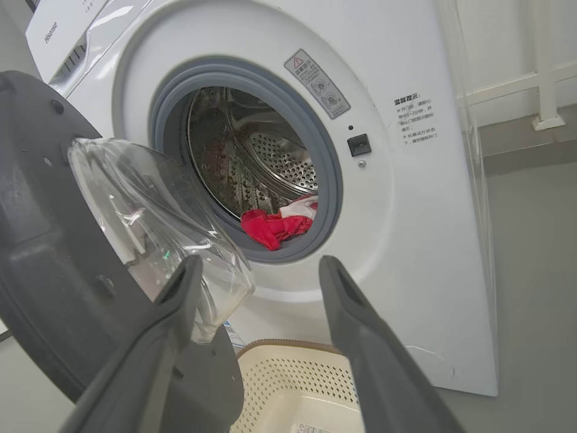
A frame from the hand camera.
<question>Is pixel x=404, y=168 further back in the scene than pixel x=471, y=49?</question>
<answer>no</answer>
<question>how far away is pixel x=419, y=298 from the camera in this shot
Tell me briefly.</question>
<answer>Pixel x=419, y=298 appears at a camera distance of 0.38 m.</answer>
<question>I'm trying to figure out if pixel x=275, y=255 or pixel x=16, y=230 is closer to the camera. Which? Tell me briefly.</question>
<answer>Of pixel x=275, y=255 and pixel x=16, y=230, the lower depth value goes to pixel x=16, y=230.</answer>
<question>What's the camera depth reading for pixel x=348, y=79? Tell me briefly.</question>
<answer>Pixel x=348, y=79 sits 0.29 m from the camera.</answer>
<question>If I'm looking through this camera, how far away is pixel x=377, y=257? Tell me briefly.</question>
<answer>In camera coordinates, pixel x=377, y=257 has a depth of 0.38 m.</answer>
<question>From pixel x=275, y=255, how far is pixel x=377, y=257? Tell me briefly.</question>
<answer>The vector from pixel x=275, y=255 to pixel x=377, y=257 has a length of 0.17 m.</answer>
